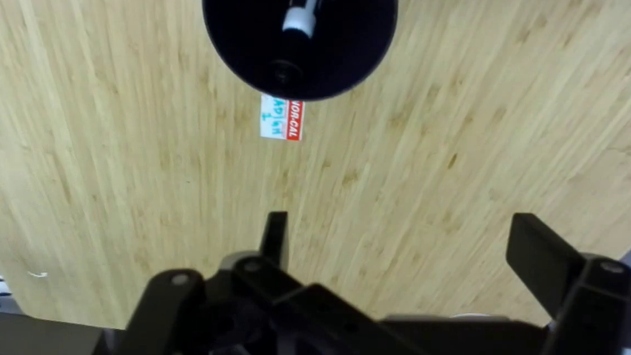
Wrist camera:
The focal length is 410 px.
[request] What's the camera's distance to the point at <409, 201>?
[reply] ~432 millimetres
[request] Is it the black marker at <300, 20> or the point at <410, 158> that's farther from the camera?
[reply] The point at <410, 158>
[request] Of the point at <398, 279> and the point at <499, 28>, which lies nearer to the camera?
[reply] The point at <499, 28>
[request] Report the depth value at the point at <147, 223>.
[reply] ~473 millimetres
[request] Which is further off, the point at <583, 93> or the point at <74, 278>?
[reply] The point at <74, 278>
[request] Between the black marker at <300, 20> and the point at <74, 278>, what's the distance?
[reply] ~517 millimetres
